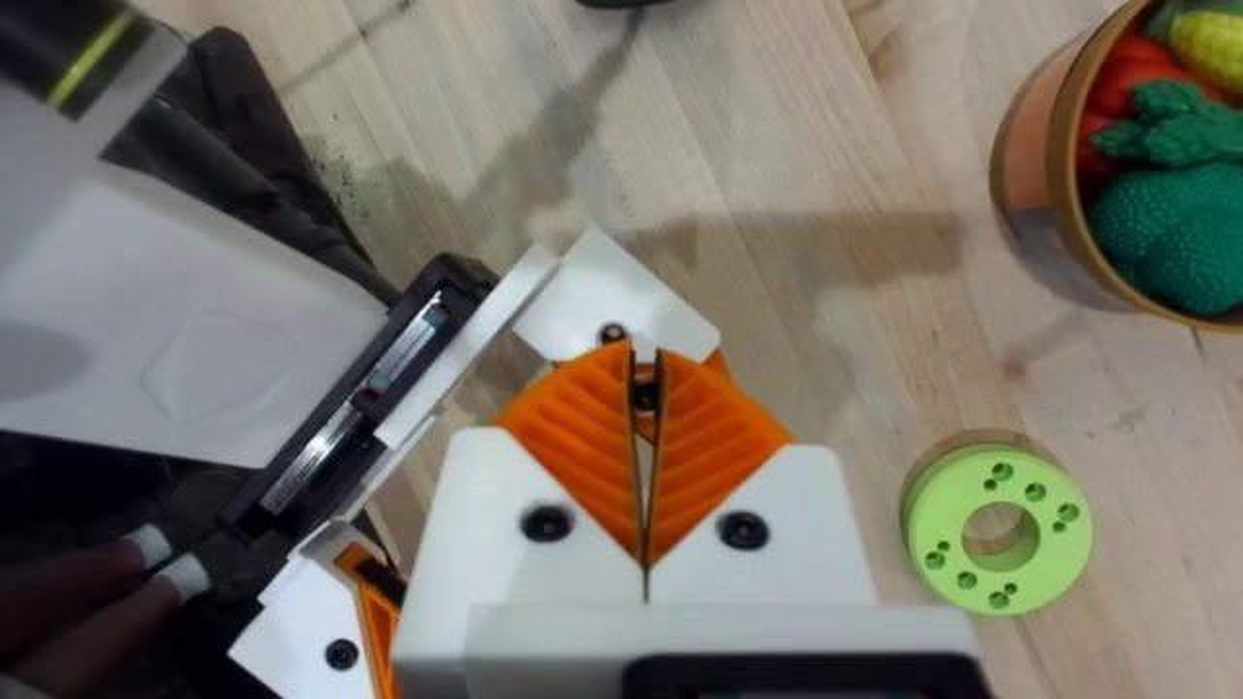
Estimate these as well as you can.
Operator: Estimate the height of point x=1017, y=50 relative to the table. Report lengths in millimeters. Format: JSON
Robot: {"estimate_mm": 0}
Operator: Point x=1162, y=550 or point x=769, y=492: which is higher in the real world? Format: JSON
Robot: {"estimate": "point x=769, y=492"}
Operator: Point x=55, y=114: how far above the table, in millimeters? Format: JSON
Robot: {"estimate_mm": 270}
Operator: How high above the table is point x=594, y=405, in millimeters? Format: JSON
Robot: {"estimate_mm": 261}
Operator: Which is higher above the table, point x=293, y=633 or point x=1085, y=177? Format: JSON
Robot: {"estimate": "point x=293, y=633"}
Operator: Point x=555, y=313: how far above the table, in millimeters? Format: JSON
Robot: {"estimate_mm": 171}
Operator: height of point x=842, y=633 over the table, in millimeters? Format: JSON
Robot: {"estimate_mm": 306}
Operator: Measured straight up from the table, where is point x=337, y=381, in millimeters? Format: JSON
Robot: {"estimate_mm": 196}
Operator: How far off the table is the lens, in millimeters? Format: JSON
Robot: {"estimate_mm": 377}
